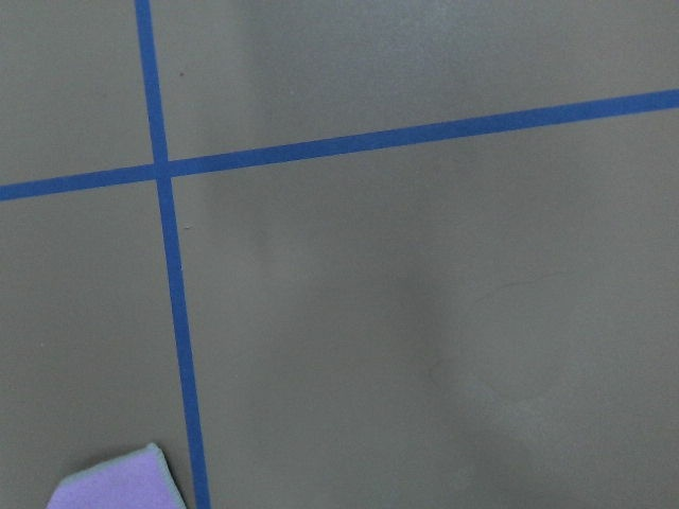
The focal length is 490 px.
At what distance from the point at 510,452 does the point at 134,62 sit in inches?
13.04

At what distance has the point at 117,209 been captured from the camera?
31.5 cm

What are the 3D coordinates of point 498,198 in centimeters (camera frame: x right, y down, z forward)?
(9.0, -3.1, 28.2)

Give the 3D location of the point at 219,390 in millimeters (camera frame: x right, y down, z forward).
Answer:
(-78, 88, 313)

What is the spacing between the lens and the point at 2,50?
0.32 meters

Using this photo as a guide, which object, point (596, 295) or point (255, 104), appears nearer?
point (596, 295)

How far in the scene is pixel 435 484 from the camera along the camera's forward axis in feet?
0.97

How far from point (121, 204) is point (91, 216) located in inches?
0.89

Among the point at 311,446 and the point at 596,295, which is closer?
the point at 596,295

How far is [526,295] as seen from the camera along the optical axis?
0.28 m

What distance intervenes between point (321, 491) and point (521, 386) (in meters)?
0.14

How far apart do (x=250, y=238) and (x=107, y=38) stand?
0.16 m

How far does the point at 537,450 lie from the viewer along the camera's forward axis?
0.942 feet

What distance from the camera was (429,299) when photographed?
0.29 m

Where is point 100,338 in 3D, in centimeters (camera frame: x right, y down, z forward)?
(-15.8, 5.7, 32.2)

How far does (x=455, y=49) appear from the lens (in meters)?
0.28

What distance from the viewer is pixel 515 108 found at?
27.7cm

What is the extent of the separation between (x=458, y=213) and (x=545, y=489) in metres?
0.17

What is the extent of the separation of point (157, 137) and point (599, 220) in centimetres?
26.8

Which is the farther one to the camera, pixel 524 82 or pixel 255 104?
pixel 255 104

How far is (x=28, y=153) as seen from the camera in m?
0.32
